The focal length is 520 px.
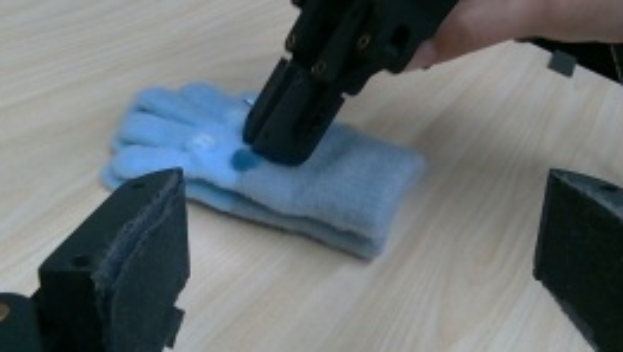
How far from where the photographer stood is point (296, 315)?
19.3 centimetres

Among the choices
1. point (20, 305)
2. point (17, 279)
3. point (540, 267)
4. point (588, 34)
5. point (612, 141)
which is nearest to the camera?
point (20, 305)

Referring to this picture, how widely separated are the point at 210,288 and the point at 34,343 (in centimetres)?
13.6

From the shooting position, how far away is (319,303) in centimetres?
20.0

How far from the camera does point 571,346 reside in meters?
0.211

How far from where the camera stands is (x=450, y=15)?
0.644 feet

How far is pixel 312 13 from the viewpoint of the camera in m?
0.212

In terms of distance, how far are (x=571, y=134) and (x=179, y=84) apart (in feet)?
0.852

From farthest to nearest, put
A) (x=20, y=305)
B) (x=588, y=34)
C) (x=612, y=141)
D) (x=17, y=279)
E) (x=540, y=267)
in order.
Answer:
1. (x=612, y=141)
2. (x=588, y=34)
3. (x=17, y=279)
4. (x=540, y=267)
5. (x=20, y=305)

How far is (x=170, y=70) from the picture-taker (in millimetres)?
297

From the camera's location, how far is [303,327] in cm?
19.0

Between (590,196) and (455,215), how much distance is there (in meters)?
0.175

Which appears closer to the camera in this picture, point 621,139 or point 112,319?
point 112,319

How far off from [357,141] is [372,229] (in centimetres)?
4.8

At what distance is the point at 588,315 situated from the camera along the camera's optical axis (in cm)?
8.5

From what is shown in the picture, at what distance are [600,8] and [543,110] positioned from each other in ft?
0.593

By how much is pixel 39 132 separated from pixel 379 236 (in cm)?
16.0

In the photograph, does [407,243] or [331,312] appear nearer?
[331,312]

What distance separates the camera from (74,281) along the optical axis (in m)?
0.065

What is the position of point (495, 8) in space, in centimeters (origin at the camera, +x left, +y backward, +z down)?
(-7.0, -19.3, -6.4)

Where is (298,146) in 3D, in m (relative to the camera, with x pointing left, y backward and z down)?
(0.005, -0.216, -0.012)

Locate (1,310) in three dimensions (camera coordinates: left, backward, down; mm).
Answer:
(39, -65, 17)

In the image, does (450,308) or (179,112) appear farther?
(179,112)
